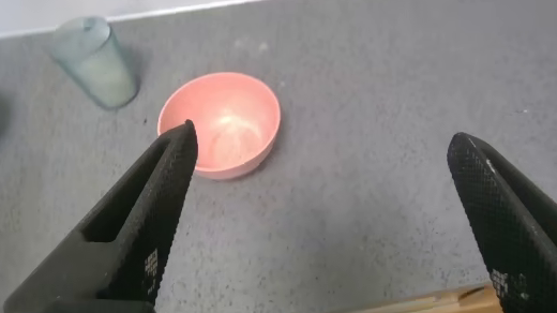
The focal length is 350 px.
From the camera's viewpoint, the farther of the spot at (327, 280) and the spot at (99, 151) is the spot at (99, 151).
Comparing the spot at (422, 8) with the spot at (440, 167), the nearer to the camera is the spot at (440, 167).
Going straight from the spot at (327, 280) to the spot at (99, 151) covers 0.36 meters.
